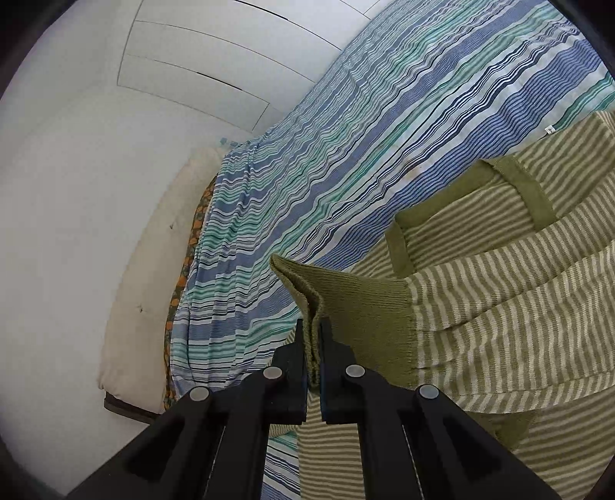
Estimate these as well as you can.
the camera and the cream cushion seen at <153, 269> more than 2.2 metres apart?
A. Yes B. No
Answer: B
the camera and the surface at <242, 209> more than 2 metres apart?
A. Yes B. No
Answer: B
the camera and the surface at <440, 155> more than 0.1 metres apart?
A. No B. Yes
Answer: B
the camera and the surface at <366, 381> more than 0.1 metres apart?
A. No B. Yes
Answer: A
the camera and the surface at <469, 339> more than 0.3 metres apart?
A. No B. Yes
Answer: A
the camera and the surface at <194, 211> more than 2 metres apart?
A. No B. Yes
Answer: A
